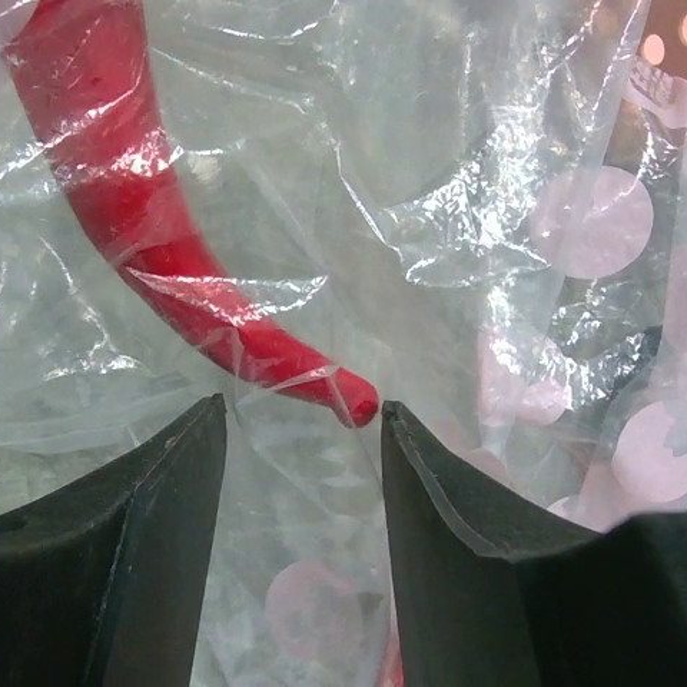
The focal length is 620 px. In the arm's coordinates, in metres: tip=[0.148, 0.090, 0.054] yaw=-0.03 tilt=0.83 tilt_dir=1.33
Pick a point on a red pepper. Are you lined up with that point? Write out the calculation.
Red pepper: pixel (95, 89)
Where the gripper would land if lowered vertically: (270, 388)
Error right in the image ≈ -0.042 m
Error up in the image ≈ 0.066 m
Image right, in the arm's axes = (cos(yaw), sin(yaw)) = (cos(-0.03), sin(-0.03)) = (1.000, -0.030)
Image up, in the arm's axes = (-sin(yaw), cos(yaw)) = (0.030, 1.000)
Move = error right × image right + error up × image up = -0.042 × (1.000, -0.030) + 0.066 × (0.030, 1.000) = (-0.040, 0.067) m
Goal = tip + move = (0.148, 0.090) + (-0.040, 0.067) = (0.108, 0.157) m
Distance to move = √((-0.040)² + 0.067²) = 0.078 m
Lined up (within 0.02 m)? 0.078 ≥ 0.02, so no
